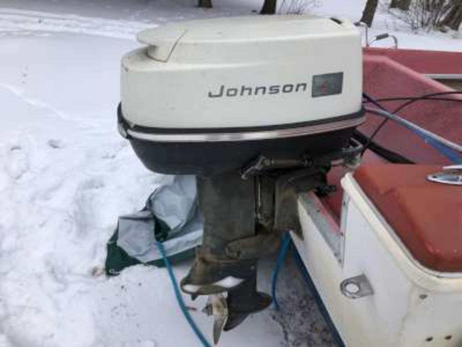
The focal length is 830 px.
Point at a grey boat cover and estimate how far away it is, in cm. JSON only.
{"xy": [160, 225], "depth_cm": 355.7}
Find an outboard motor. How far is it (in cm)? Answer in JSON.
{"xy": [243, 131], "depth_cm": 266.1}
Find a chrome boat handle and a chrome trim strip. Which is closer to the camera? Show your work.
Chrome boat handle: at (356, 287), depth ≈ 234.1 cm
Chrome trim strip: at (247, 134), depth ≈ 266.2 cm
Comparison: 234.1 < 266.2
Closer to the camera: chrome boat handle
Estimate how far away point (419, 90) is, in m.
3.544
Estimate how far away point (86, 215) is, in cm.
373.6
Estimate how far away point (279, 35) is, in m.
2.659
